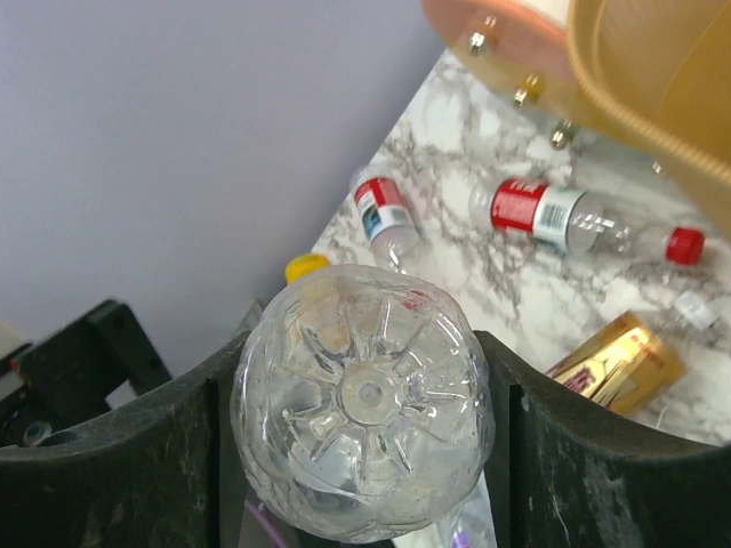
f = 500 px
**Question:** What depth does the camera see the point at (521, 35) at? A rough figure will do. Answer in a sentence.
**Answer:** In camera coordinates, the point at (521, 35) has a depth of 333 millimetres.

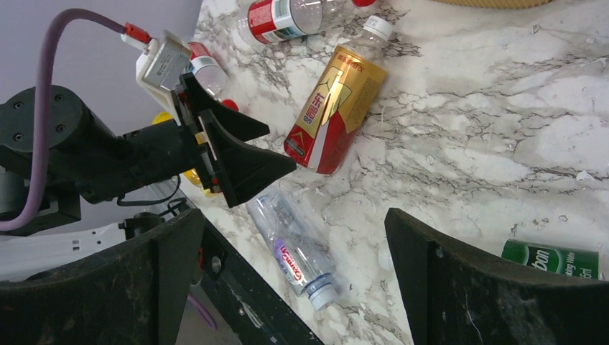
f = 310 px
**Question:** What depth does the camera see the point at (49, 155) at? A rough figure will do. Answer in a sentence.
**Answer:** In camera coordinates, the point at (49, 155) has a depth of 223 millimetres.

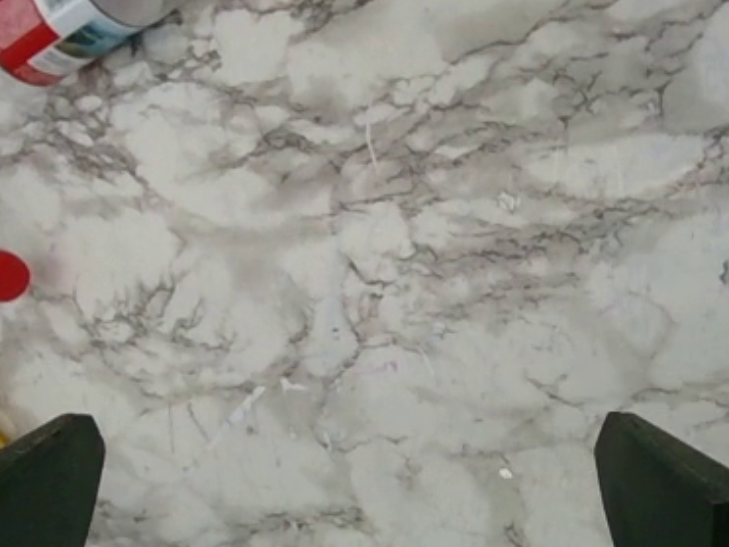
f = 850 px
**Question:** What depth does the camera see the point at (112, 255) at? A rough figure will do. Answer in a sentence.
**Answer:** In camera coordinates, the point at (112, 255) has a depth of 540 millimetres.

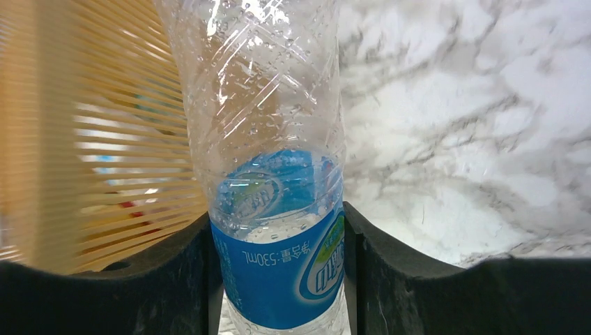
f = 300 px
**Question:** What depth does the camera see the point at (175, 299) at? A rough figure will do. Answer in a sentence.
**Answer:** In camera coordinates, the point at (175, 299) has a depth of 74 millimetres.

